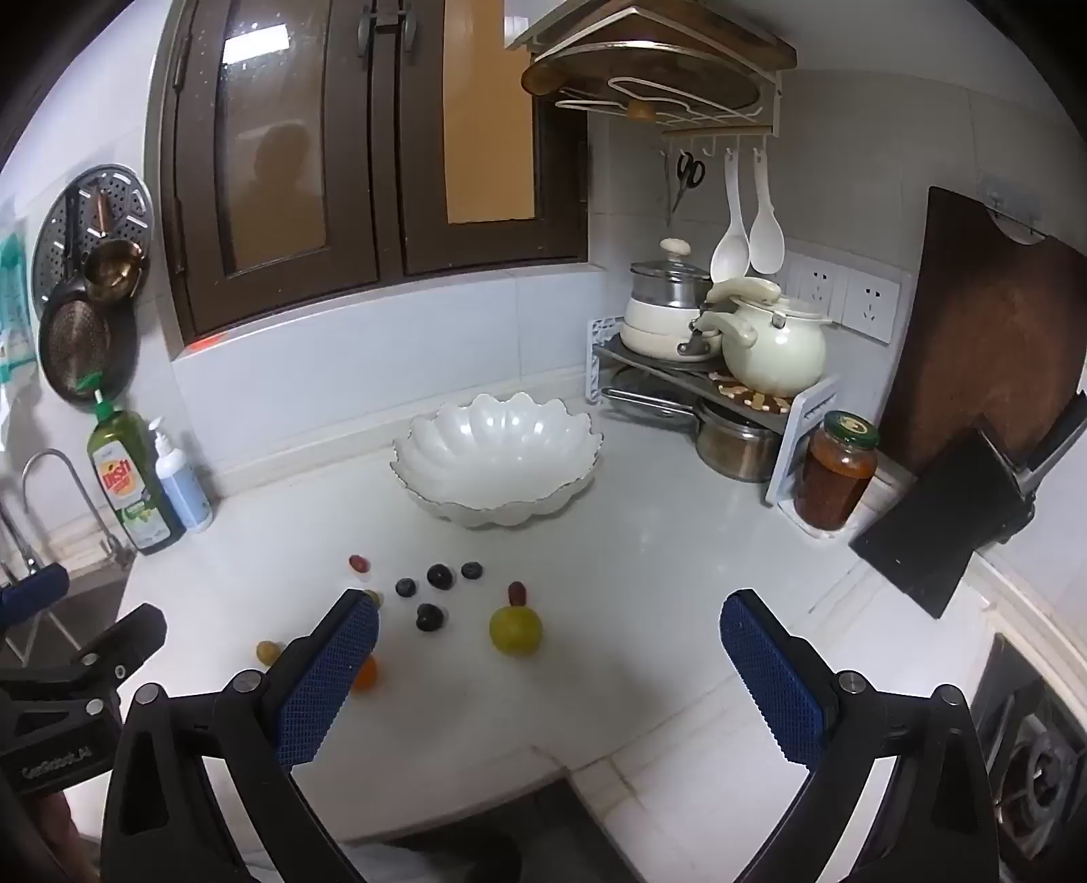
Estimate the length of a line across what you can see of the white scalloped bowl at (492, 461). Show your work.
Physical size ≈ 27.1 cm
Edge pixels: (393, 461), (598, 457)
Size in the image = √((598 - 393)² + (461 - 457)²) = 205 px
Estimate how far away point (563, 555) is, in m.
0.47
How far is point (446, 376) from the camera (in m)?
0.68
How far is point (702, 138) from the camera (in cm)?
47.3
